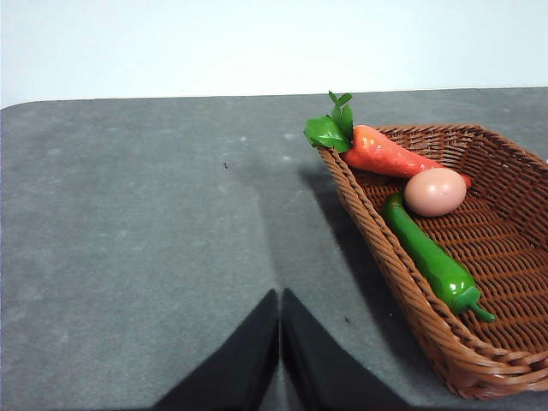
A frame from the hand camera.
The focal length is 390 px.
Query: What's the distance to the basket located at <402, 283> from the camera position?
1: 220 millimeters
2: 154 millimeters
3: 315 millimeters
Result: 1
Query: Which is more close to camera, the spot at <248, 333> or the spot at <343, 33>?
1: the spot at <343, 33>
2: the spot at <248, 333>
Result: 2
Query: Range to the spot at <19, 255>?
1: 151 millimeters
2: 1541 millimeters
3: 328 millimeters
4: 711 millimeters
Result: 3
